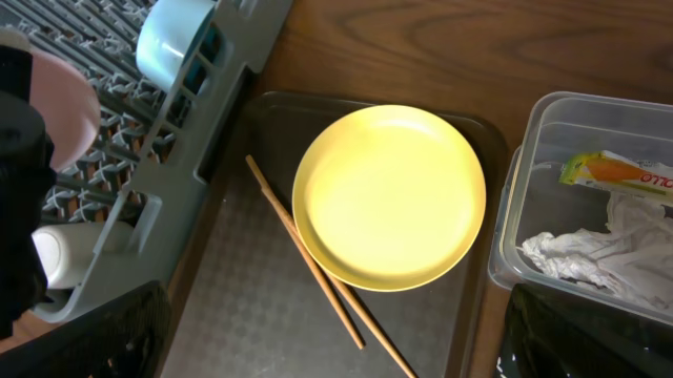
From the end effector fingertips to the plate at (389, 192) it is 0.26 meters.
